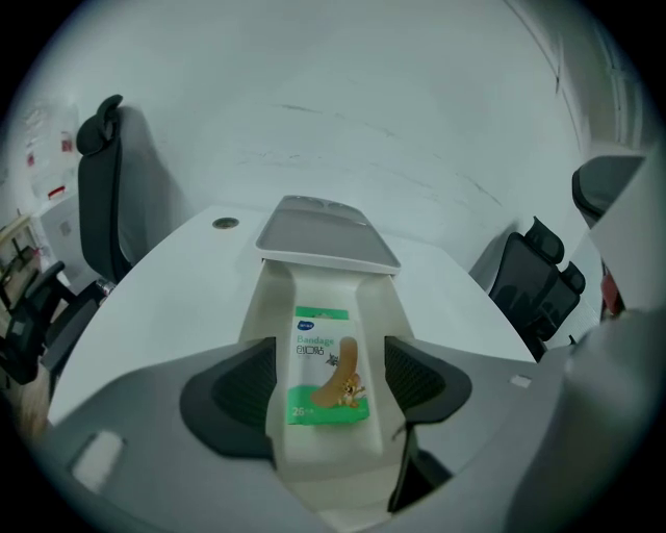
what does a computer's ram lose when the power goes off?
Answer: the data stored in it
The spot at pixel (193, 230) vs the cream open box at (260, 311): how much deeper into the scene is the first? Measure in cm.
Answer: 13.9 cm
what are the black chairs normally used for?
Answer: they're for sitting on, usually at a desk or table.
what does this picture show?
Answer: a wide-angle view of a gripper over an open container holding a small packet on a white table, with office chairs around it.
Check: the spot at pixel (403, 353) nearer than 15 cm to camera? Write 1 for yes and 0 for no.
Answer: 1
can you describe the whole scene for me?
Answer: a gripper with black fingers is reaching over an open, pale container on a white table, with a green and white bandage box inside. black office chairs stand around the table, and there's a plain white wall behind with a few scuff marks. a large clear water bottle is over on the left.
